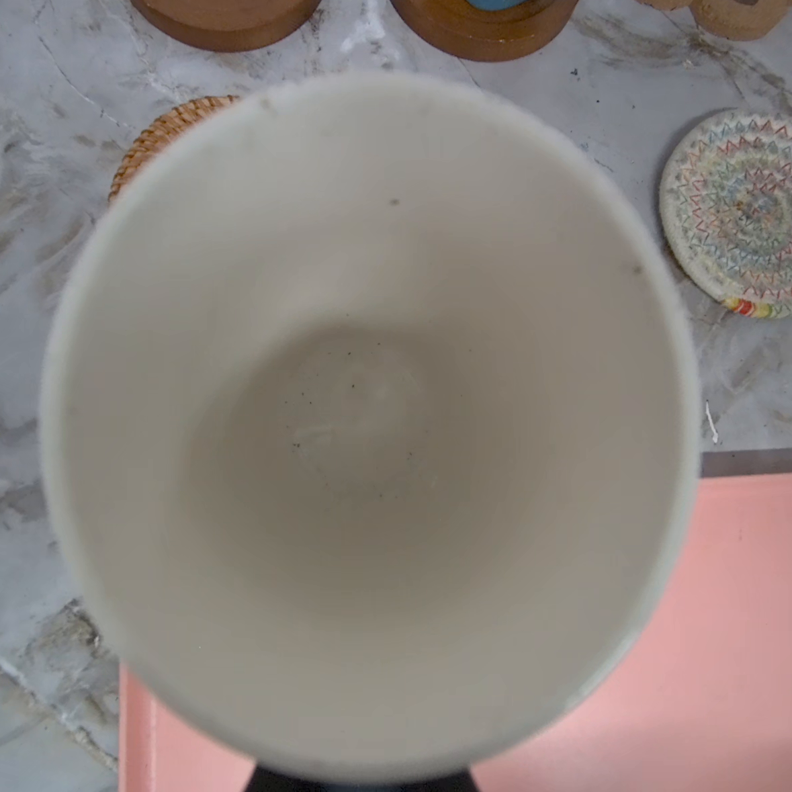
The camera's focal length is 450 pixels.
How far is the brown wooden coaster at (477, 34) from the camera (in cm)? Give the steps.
True size ≈ 8.2 cm
Edge pixels: (404, 20), (562, 28)
Size in the image = √((562 - 404)² + (28 - 20)²) = 158 px
Distance = focal length · true size / size in the image = 450 · 8.2 / 158 = 23.4 cm
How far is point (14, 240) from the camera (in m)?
0.21
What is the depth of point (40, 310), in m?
0.20
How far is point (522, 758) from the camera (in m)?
0.19
